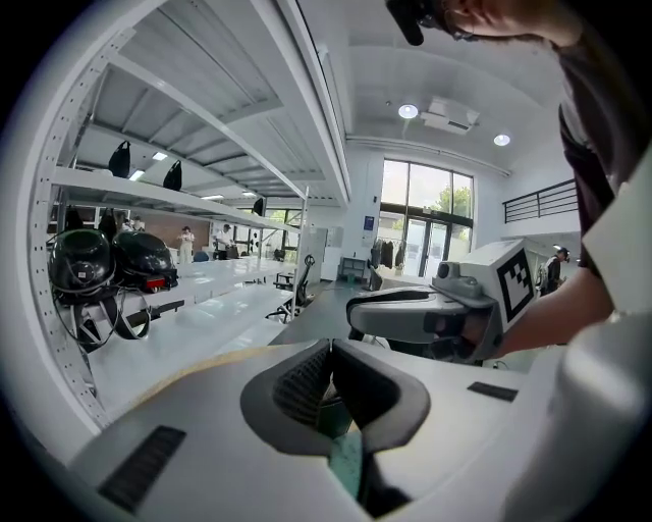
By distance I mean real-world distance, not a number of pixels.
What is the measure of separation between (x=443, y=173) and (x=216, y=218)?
21.556 ft

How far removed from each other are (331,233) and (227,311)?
4090 mm

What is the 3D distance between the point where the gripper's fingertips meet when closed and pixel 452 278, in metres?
0.139

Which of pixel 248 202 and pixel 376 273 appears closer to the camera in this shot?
pixel 376 273

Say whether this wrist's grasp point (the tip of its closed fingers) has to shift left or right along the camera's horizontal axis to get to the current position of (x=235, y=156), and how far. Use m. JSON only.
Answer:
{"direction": "left", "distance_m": 0.674}

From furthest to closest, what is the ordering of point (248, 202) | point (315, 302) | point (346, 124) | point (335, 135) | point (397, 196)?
point (248, 202) > point (397, 196) > point (346, 124) > point (315, 302) > point (335, 135)

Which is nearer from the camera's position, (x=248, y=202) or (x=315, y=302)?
(x=315, y=302)

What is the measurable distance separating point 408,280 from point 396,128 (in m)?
5.159

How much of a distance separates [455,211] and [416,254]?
2176 mm

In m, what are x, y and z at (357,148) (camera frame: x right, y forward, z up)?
(0.983, 4.586, 3.946)

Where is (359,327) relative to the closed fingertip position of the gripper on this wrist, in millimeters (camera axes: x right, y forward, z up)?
(22, 32, -11)

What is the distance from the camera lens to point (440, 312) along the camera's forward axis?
0.358 feet

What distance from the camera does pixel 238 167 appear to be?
1.063 m

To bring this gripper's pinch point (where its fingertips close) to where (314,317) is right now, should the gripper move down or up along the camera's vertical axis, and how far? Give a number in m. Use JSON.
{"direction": "down", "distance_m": 0.780}

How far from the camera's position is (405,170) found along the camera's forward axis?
14.868ft

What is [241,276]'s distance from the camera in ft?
3.283

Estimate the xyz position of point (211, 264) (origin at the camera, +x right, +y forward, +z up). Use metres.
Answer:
(-1.037, 1.170, -0.023)

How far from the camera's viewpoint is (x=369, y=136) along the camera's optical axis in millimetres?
4033

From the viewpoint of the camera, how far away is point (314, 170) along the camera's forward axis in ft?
10.039

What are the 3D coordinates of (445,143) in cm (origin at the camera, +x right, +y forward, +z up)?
(381.3, 353.6, 387.8)

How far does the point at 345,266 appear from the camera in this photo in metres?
4.894

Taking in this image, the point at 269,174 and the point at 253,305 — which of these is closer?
the point at 269,174

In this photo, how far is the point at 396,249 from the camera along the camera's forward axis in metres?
4.699

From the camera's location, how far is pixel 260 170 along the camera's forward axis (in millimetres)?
1125

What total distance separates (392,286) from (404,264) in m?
3.581

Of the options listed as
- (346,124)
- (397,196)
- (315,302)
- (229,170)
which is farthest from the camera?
(397,196)

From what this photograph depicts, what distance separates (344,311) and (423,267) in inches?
145.38
